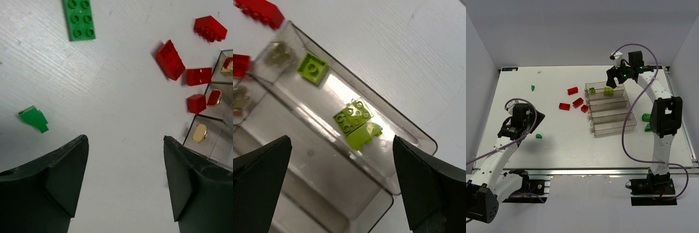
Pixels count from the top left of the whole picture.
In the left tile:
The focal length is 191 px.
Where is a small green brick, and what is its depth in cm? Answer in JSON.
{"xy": [34, 118], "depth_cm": 22.0}
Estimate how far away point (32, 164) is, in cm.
8.7
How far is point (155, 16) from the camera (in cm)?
30.3
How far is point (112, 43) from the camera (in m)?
0.272
